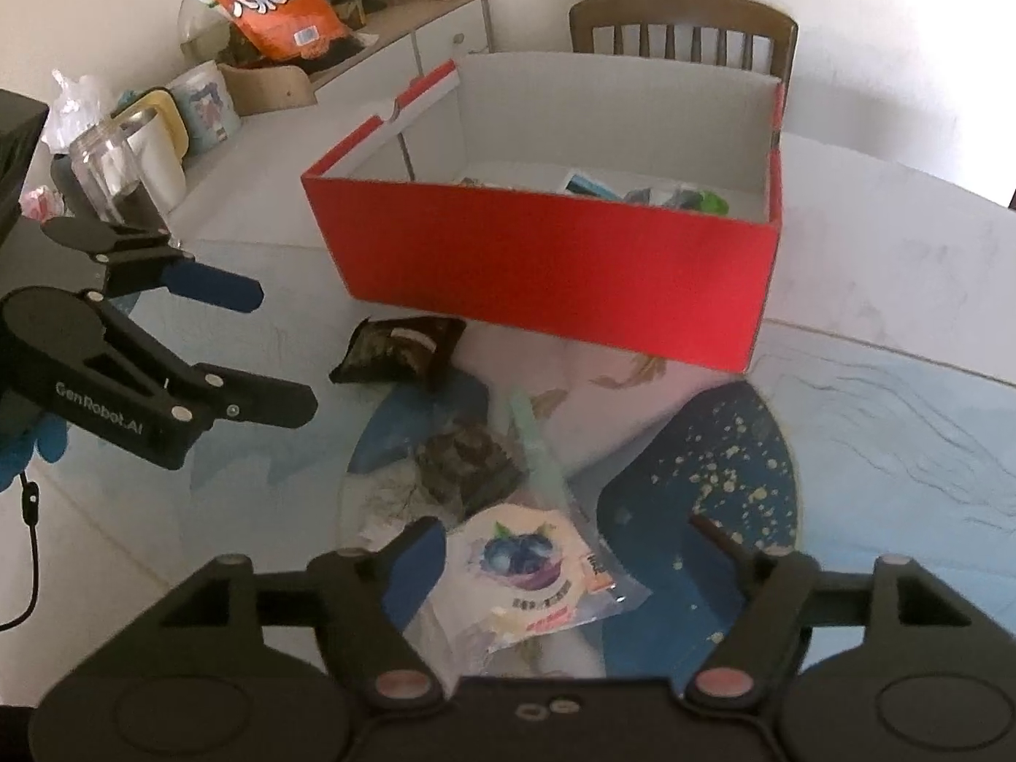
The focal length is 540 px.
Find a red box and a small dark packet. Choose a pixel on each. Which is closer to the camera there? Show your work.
Red box: at (660, 282), depth ≈ 27.2 cm
Small dark packet: at (385, 351), depth ≈ 30.3 cm
Comparison: 27.2 < 30.3
Closer: red box
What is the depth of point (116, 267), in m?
0.168
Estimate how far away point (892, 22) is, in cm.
74.5
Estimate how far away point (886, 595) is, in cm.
7.1
